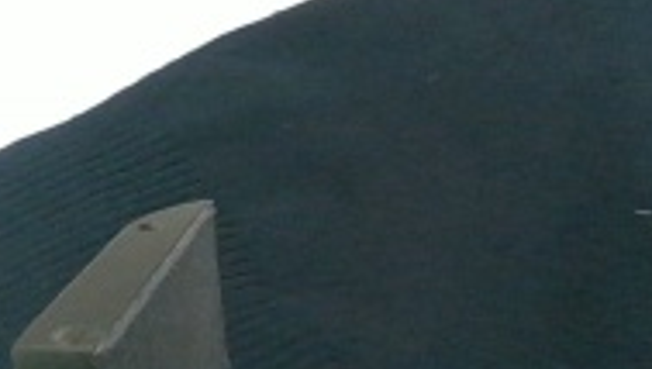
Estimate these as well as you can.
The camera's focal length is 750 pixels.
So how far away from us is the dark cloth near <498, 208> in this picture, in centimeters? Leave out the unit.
21.5
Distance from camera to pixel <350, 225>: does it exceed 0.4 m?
no
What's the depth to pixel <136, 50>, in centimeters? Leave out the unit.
28.9
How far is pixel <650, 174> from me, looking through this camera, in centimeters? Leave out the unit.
21.1
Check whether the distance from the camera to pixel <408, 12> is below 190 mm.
no
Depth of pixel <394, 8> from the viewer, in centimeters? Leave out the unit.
27.0
